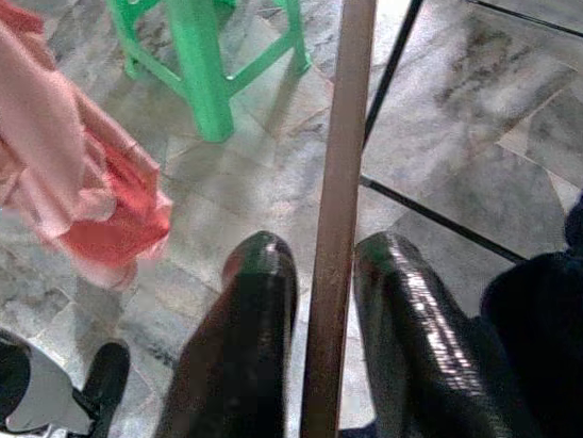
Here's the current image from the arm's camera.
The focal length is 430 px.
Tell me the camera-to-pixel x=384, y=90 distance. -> 68.3cm
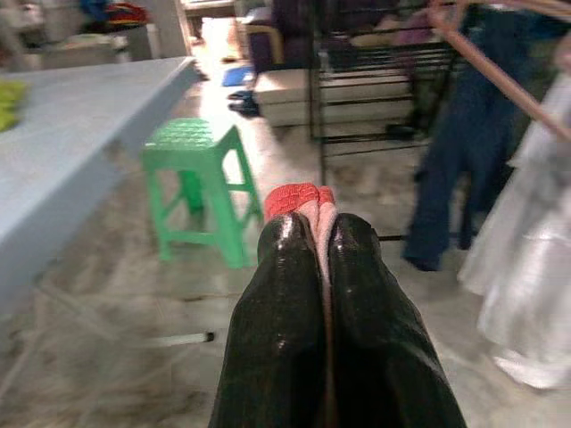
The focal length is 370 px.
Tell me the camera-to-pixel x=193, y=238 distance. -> 112.3cm
